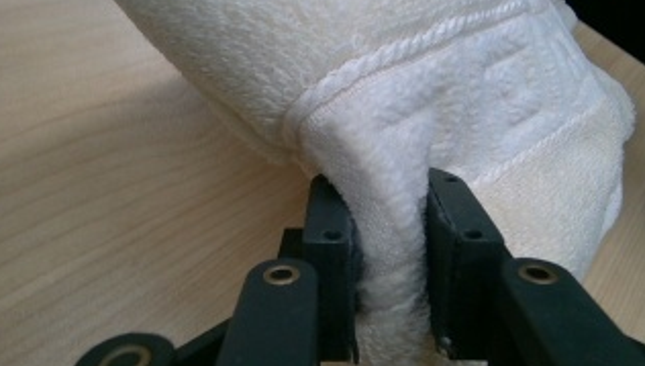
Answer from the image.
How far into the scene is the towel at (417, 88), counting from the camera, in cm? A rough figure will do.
9 cm
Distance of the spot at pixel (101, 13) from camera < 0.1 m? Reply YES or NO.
NO
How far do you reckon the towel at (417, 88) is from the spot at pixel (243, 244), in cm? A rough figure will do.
10 cm
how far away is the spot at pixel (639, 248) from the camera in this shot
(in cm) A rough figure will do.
22 cm
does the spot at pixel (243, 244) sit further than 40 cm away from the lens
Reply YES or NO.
NO
